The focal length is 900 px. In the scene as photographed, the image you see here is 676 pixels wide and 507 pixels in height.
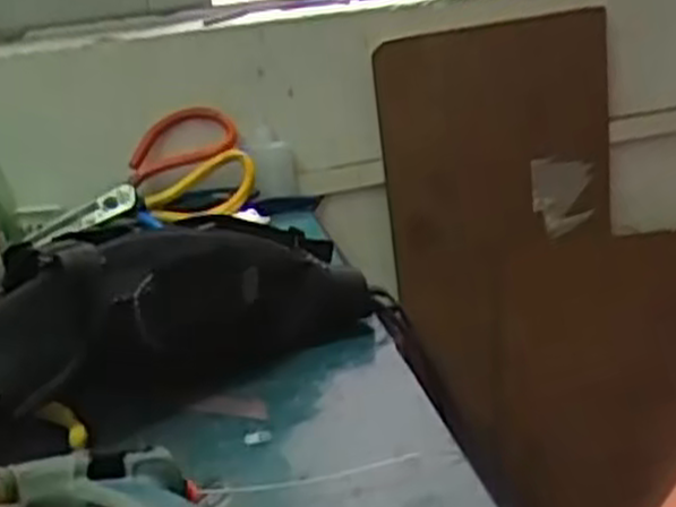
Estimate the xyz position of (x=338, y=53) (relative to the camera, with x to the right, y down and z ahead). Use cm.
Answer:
(0.0, -15.7, 71.3)

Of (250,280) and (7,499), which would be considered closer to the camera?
(7,499)

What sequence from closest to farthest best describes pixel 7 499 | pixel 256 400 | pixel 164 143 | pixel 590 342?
pixel 7 499, pixel 256 400, pixel 164 143, pixel 590 342

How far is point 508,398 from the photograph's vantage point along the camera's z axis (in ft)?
3.136

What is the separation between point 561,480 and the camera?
1.000 metres

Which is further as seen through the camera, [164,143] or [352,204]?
[352,204]

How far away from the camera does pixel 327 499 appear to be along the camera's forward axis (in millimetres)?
484

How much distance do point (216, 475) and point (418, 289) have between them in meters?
0.418

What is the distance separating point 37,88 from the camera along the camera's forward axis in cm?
83.3

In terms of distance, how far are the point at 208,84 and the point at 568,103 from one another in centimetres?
46.7

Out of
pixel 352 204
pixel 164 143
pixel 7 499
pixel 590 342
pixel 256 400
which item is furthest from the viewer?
pixel 590 342

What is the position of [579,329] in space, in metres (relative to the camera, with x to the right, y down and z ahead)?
(0.252, 0.080, 0.940)

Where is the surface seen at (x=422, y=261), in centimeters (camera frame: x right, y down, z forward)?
(8.2, 0.8, 87.6)

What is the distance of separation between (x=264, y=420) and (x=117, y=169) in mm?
432

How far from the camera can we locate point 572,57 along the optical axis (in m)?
0.972

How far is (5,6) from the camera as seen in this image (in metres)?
0.792

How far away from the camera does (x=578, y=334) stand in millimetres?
941

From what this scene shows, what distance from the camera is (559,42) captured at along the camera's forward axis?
0.931m

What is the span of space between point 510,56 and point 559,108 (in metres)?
0.170

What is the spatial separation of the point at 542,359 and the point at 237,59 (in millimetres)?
455

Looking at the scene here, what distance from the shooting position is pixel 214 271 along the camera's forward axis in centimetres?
59.3

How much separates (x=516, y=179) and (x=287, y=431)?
0.631m

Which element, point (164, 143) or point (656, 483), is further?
point (656, 483)
